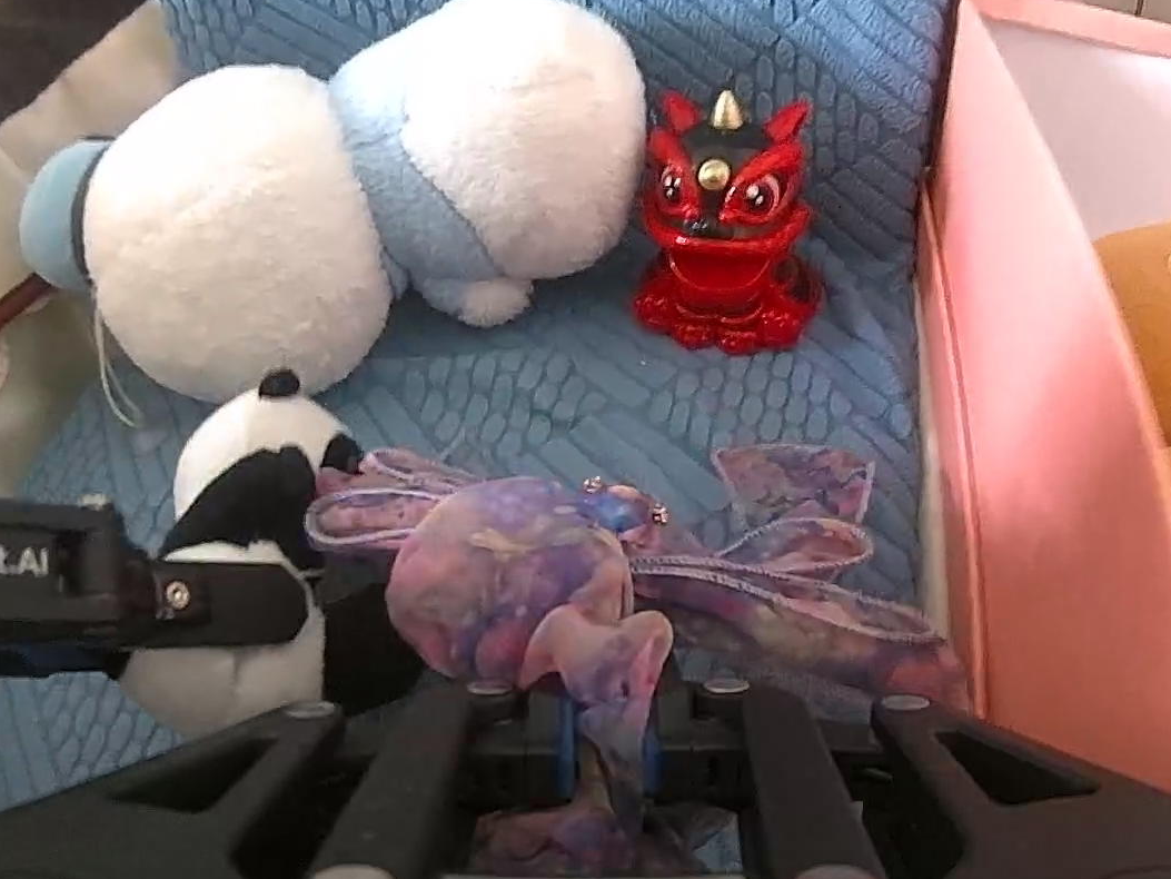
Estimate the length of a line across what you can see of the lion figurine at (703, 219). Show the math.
True span ≈ 5.7 cm
Edge pixels: (642, 215), (806, 228)
Span in pixels = √((806 − 642)² + (228 − 215)²) = 165 px
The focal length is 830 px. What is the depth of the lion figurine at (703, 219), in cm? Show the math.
Depth = focal length × true span / span in pixels = 830 × 5.7 / 165 = 28.7 cm
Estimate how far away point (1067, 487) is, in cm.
14.7
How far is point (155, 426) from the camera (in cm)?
28.8
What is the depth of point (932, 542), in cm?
24.1
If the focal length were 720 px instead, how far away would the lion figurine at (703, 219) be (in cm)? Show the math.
Depth = focal length × true span / span in pixels = 720 × 5.7 / 165 = 24.9 cm
